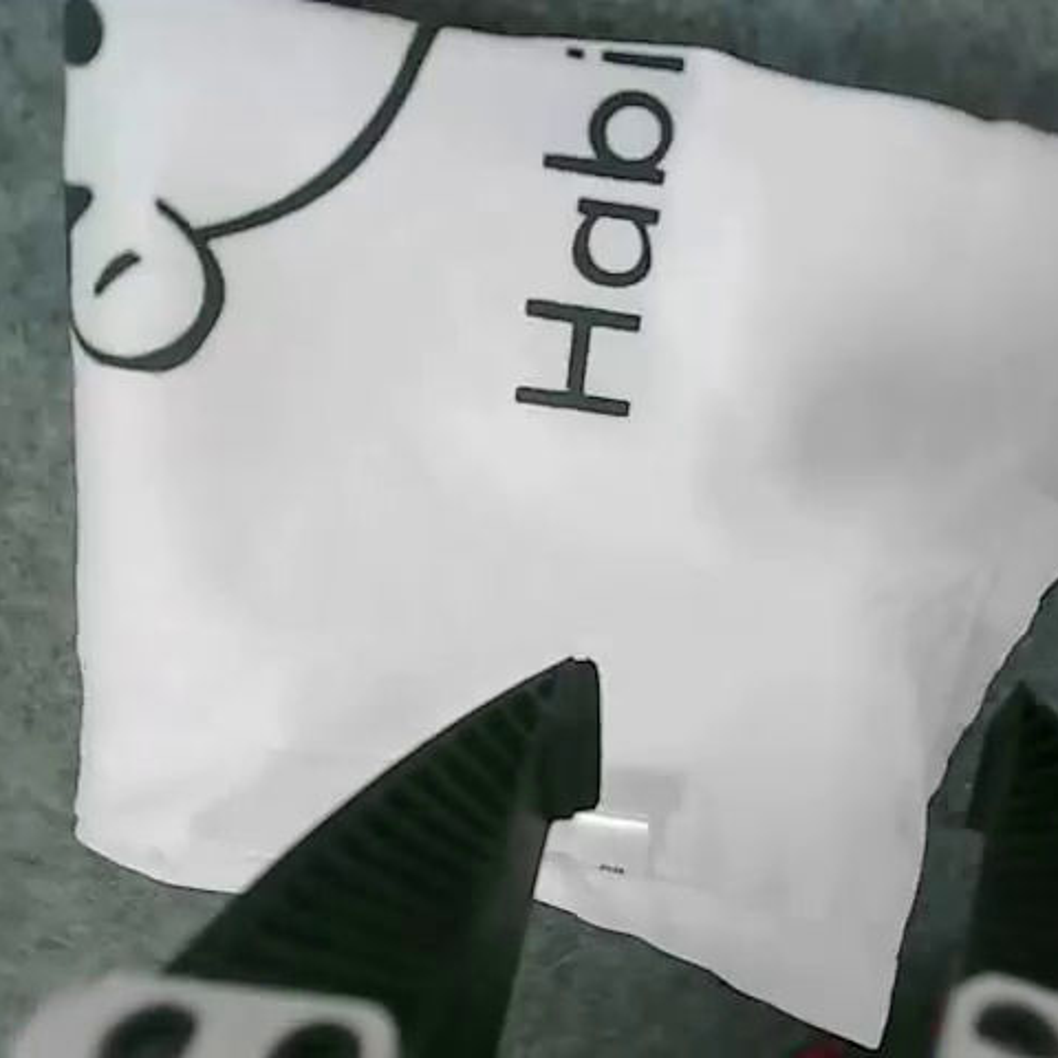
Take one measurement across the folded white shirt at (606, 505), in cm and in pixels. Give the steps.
Actual span ≈ 18.0 cm
Endpoints: (76, 382), (1037, 605)
Span in pixels = √((1037 − 76)² + (605 − 382)²) = 987 px
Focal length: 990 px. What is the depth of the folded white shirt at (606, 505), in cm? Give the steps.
Depth = focal length × actual span ÷ span in pixels = 990 × 18.0 ÷ 987 = 18.1 cm
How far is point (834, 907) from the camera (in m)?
0.219
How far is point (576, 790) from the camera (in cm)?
12.0
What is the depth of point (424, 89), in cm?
15.8
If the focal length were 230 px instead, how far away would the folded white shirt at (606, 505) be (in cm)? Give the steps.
Depth = focal length × actual span ÷ span in pixels = 230 × 18.0 ÷ 987 = 4.2 cm
